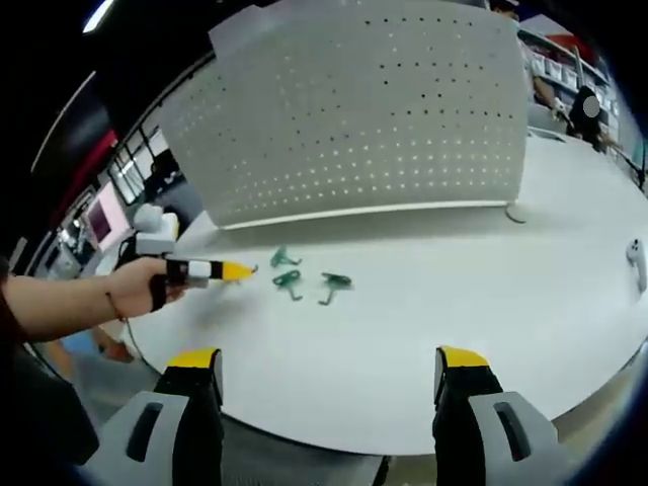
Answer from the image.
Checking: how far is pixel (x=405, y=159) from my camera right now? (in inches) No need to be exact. 12 in.
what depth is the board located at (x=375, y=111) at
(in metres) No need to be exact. 0.27 m.
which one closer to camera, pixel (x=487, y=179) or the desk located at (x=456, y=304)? The desk located at (x=456, y=304).
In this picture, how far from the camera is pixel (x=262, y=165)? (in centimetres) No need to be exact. 37 cm.
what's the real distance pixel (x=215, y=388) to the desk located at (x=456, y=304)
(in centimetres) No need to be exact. 26 cm.
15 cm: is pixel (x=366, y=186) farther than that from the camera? Yes.
